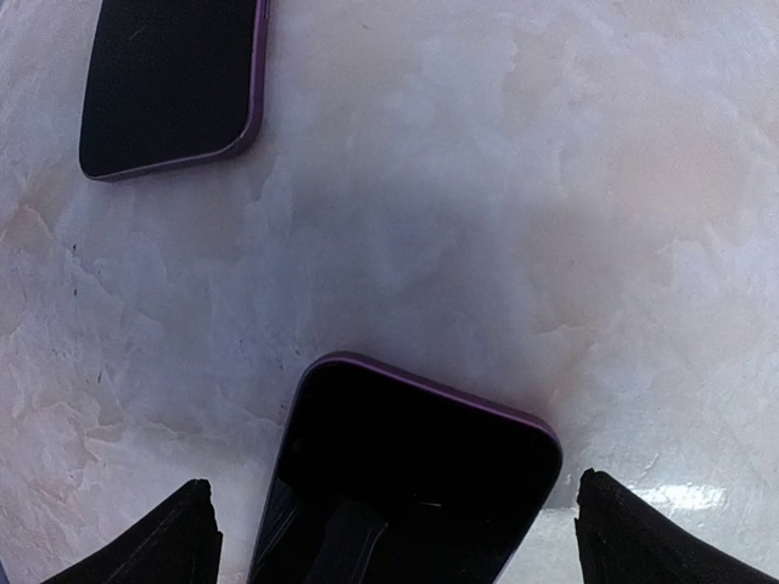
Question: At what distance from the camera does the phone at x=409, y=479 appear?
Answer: 10.4 centimeters.

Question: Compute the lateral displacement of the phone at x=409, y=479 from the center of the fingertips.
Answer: Right: 0.4 centimeters.

